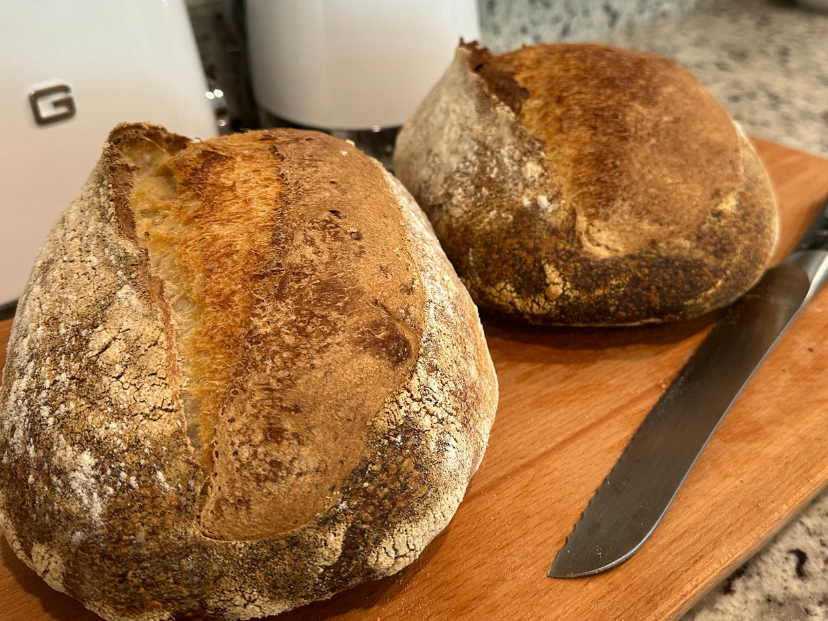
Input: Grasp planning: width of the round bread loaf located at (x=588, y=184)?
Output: 20.6 cm
